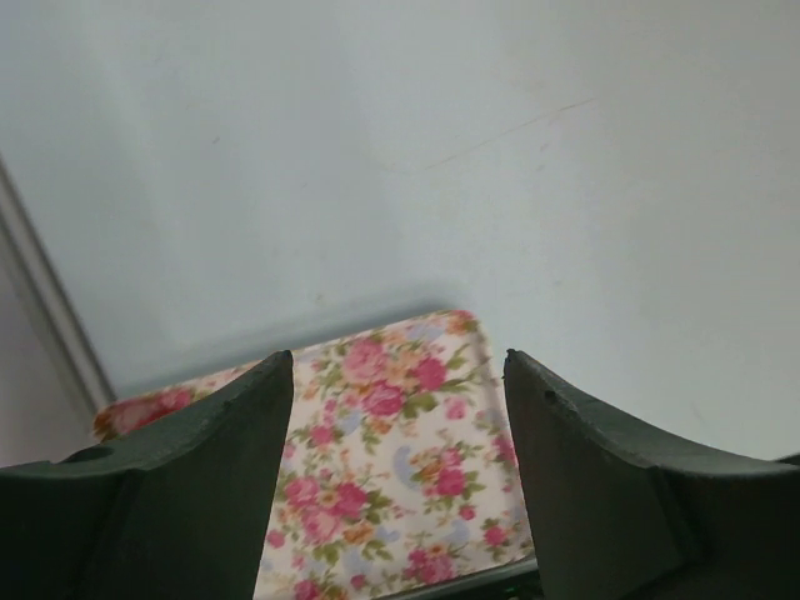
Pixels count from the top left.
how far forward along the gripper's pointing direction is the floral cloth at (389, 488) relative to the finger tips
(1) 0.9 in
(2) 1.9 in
2
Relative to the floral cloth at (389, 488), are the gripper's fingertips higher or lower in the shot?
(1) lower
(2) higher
2
